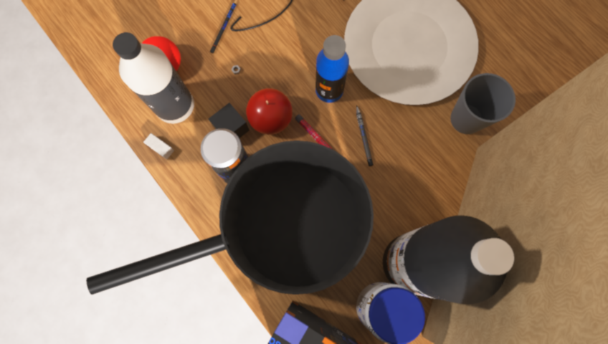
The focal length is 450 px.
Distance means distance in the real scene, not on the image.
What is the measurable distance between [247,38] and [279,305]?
1.446ft

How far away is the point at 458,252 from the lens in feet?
1.33

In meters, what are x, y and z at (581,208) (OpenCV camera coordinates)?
(0.222, 0.029, 0.356)

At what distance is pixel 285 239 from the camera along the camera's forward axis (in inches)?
26.79

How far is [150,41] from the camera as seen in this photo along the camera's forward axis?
69.3cm

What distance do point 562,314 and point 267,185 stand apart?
45.2 centimetres

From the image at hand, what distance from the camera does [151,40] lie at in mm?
694

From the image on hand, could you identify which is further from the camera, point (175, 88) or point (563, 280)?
point (175, 88)

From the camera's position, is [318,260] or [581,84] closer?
[581,84]

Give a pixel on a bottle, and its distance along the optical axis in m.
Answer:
(331,69), 0.621 m

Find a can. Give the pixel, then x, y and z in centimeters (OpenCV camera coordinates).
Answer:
(223, 152), at (-10.4, -2.5, 57.6)

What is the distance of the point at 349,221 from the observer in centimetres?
68.5

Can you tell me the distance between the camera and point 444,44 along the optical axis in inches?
29.45

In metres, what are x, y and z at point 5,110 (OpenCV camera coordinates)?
(-0.983, -0.202, 1.468)

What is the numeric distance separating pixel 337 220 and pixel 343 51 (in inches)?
9.92

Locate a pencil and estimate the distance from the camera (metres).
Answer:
(311,131), 0.711 metres

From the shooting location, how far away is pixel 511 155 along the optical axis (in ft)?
1.81

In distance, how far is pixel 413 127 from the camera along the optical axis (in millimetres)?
721

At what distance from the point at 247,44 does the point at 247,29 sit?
0.03 meters
